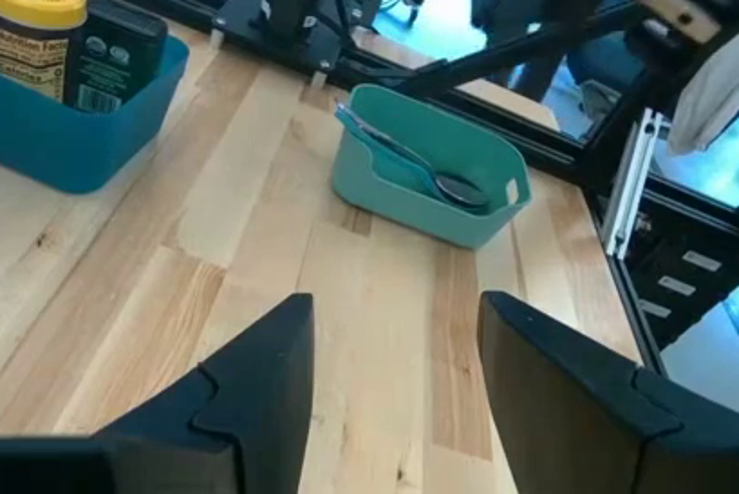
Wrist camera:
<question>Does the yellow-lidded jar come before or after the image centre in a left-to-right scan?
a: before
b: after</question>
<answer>a</answer>
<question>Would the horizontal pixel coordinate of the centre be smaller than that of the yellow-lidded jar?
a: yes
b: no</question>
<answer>b</answer>
